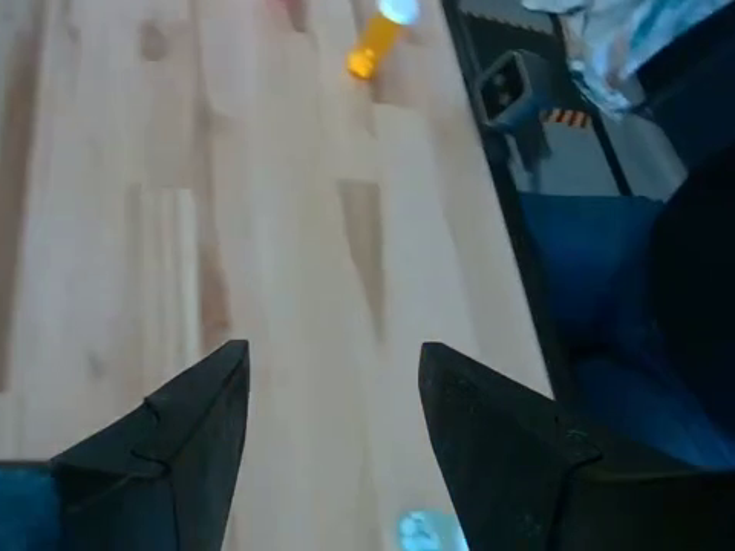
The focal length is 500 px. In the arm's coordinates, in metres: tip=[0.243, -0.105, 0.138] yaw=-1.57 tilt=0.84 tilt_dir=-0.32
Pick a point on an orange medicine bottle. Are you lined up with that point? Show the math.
Orange medicine bottle: at (378, 45)
Spot straight below the gripper: (215, 444)
Offset right in the picture ~ 0.091 m
Offset up in the picture ~ 0.271 m
Picture right, in the arm's axes = (cos(yaw), sin(yaw)) = (cos(-1.57), sin(-1.57)) = (0.001, -1.000)
Picture up, in the arm's axes = (-sin(yaw), cos(yaw)) = (1.000, 0.001)
Move = offset right * picture right + offset up * picture up = 0.091 * (0.001, -1.000) + 0.271 * (1.000, 0.001) = (0.271, -0.091) m
New position = tip + move = (0.243, -0.105) + (0.271, -0.091) = (0.514, -0.196) m
Length of the move = sqrt(0.271**2 + (-0.091)**2) = 0.286 m
Lined up (within 0.02 m)? 0.286 >= 0.02, so no
